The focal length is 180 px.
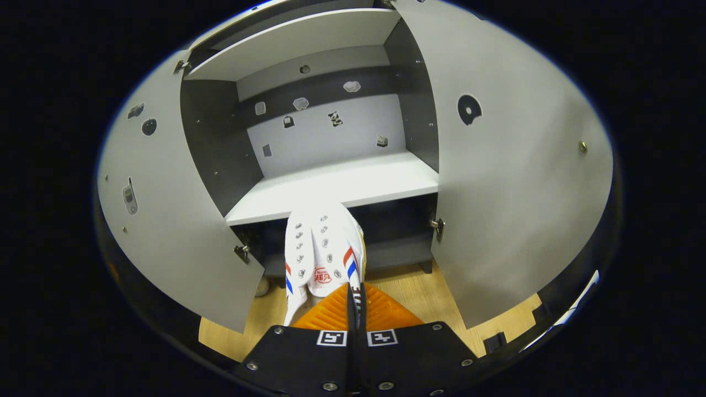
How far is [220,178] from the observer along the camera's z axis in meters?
0.361

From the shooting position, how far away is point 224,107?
0.344m

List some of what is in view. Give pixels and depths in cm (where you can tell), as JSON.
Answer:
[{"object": "open shoe cabinet", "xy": [331, 132], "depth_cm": 51.7}, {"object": "white sneaker", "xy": [323, 248]}]

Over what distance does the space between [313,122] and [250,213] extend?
1.184ft

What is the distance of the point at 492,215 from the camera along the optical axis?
169 millimetres

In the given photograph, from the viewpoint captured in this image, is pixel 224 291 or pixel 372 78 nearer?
pixel 224 291

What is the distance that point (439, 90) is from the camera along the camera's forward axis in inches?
7.69

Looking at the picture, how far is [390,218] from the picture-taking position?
558 mm

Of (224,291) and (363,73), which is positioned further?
(363,73)

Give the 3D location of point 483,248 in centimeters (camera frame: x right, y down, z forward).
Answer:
(18.5, 7.4, 19.3)

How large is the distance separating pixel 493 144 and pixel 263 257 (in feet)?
1.991

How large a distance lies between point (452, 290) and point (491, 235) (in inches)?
8.31

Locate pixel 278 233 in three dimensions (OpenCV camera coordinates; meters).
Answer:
(-0.264, 0.123, 0.571)

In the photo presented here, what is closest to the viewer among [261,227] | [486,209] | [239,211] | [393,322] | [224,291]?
[393,322]

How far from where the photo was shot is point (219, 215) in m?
0.334

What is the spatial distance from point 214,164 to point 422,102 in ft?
1.725

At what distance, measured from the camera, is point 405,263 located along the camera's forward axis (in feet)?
1.317

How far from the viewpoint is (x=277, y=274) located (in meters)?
0.418
